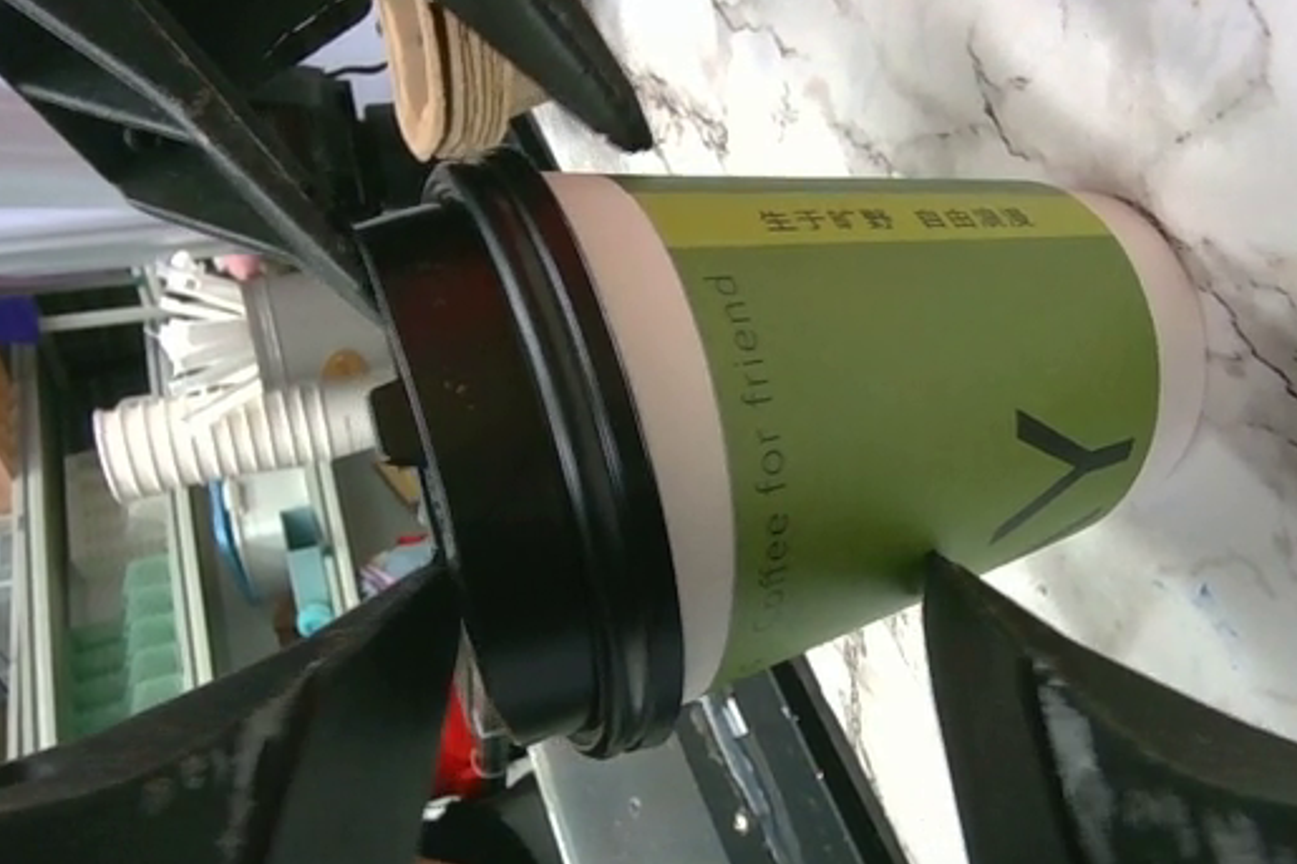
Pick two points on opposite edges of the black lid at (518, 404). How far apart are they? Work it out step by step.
True size ≈ 8.1 cm
Endpoints: (453, 166), (613, 752)
Apparent size = √((613 − 453)² + (752 − 166)²) = 607 px
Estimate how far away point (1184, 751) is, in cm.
7.8
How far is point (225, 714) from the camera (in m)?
0.091
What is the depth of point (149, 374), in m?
2.837
